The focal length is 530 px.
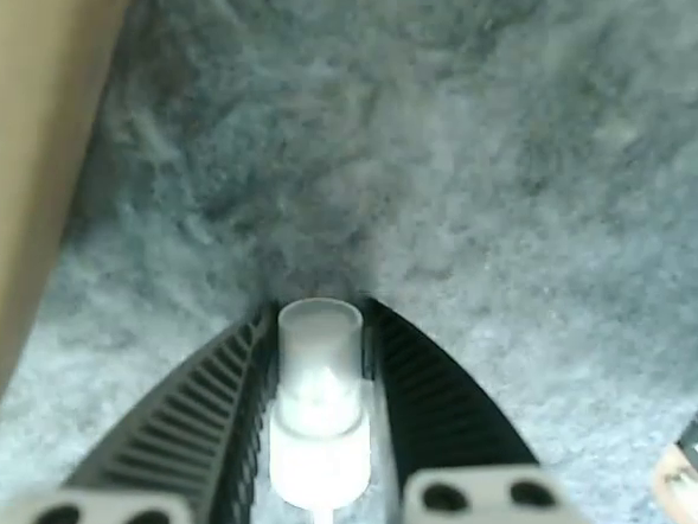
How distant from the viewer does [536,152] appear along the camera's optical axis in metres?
0.114

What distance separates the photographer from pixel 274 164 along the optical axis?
101 millimetres

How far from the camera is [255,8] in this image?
0.288 ft

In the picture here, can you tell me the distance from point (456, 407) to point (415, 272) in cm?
3.5

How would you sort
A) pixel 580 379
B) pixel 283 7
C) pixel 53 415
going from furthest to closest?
pixel 580 379 > pixel 53 415 > pixel 283 7

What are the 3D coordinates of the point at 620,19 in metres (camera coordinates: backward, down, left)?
(-0.104, -0.047, -0.052)

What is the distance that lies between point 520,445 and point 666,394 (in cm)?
10.7

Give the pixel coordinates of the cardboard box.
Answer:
(20, 148)

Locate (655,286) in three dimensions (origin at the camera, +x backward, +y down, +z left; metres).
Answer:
(-0.142, 0.006, -0.080)

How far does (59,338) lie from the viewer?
0.107m

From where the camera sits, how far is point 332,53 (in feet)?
0.308

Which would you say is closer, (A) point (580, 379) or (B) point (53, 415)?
(B) point (53, 415)

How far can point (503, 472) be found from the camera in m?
0.079

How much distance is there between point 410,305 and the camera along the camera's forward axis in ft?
0.412

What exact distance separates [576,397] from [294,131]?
11.5cm

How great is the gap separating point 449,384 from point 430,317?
3.0cm

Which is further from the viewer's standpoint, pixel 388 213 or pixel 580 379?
pixel 580 379

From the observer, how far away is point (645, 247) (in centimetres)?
13.5
